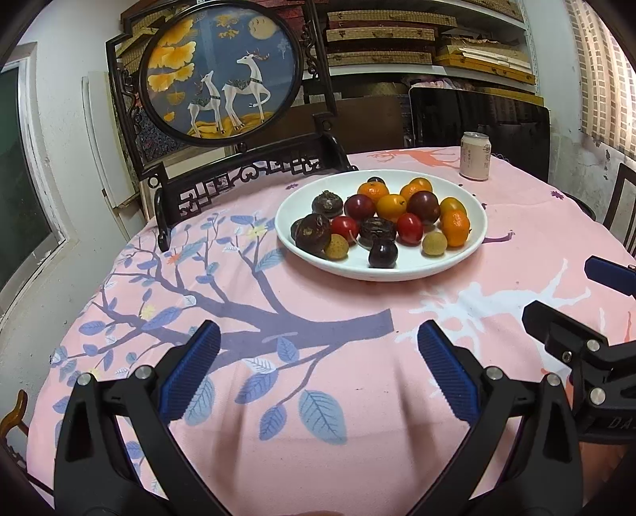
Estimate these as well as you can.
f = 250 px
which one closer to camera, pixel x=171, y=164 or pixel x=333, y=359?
pixel x=333, y=359

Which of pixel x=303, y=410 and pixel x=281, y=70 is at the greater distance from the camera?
pixel x=281, y=70

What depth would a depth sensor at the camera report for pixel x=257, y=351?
18.0 cm

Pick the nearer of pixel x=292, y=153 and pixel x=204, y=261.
pixel x=204, y=261

